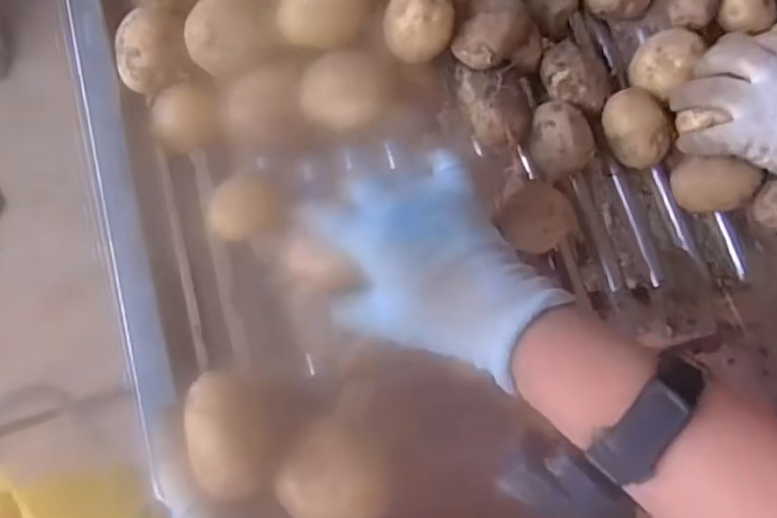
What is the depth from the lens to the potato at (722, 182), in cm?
51.6
